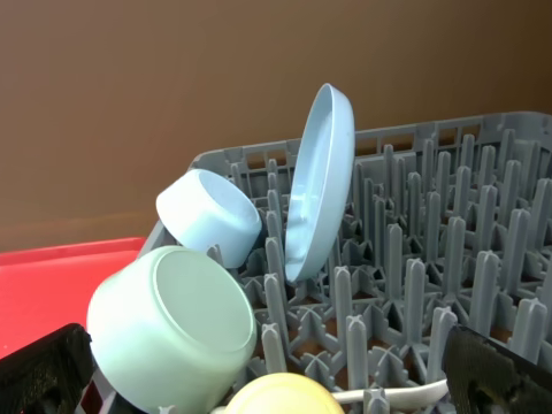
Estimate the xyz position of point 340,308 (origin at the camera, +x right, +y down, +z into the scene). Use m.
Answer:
(0.049, 0.078, 0.286)

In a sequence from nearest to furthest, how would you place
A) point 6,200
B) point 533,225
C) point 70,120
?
point 533,225, point 70,120, point 6,200

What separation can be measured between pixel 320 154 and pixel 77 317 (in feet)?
1.060

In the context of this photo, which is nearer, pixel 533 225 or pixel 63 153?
pixel 533 225

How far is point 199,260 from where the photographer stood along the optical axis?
0.276 meters

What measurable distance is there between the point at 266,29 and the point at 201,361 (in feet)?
1.529

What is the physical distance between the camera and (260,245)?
436mm

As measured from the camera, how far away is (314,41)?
0.536 meters

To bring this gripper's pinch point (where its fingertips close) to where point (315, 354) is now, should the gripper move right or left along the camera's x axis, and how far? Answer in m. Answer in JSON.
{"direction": "right", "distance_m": 0.036}

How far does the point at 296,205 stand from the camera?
0.442 metres

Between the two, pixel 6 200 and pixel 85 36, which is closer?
pixel 85 36

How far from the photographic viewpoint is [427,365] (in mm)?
270

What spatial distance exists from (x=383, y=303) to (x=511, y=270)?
115 millimetres

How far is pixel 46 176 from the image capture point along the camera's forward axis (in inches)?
24.57

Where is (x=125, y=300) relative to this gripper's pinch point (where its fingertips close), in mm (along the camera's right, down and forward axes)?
(-87, 21, 125)

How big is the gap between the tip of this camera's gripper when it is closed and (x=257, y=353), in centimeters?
23.1

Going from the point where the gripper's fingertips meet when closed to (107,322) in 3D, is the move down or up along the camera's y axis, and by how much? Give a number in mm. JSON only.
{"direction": "down", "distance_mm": 34}

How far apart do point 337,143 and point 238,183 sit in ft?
0.929

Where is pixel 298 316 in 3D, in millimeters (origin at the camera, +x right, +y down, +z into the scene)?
(20, 100, 340)

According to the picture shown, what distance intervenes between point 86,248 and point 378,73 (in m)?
0.495

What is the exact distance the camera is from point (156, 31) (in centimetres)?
53.0

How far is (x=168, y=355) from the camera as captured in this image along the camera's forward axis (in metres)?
0.210

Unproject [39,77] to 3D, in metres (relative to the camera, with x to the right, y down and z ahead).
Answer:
(-0.362, -0.198, 0.557)

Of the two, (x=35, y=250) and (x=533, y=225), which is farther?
(x=35, y=250)

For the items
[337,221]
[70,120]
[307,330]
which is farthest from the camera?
[70,120]

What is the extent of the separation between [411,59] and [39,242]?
642mm

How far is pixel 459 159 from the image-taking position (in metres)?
0.567
